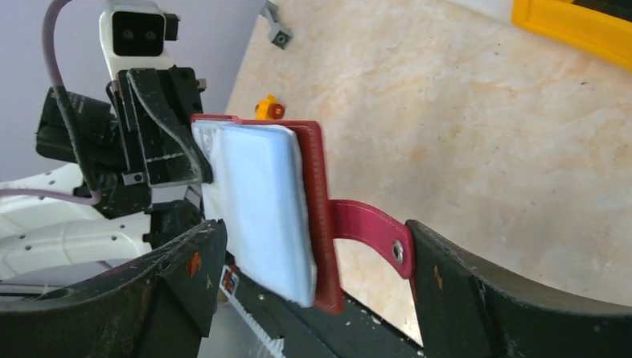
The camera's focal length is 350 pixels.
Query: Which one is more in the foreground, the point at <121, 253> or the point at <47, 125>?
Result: The point at <47, 125>
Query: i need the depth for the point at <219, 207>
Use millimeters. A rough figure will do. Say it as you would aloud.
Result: Two hundred fifty millimetres
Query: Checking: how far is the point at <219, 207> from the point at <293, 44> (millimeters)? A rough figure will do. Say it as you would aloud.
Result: Four hundred seventy-eight millimetres
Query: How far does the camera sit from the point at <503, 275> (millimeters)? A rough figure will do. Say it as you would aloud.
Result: Eighty-five millimetres
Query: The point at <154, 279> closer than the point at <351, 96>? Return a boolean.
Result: True
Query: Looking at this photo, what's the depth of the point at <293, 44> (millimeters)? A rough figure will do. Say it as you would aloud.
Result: Six hundred forty-three millimetres
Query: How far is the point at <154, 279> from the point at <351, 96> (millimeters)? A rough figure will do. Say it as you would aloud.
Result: Four hundred thirty-four millimetres
